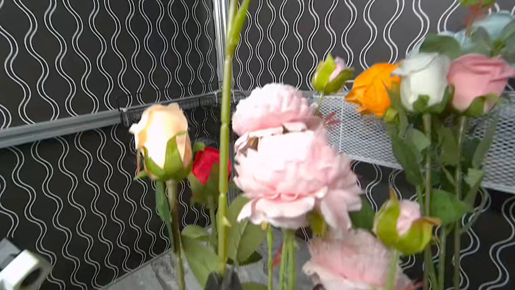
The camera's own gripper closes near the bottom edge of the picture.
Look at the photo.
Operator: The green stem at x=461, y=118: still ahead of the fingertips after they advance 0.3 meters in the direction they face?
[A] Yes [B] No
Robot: [B] No
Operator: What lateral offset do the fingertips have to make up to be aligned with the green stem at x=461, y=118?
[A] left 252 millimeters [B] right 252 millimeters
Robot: [B] right 252 millimeters
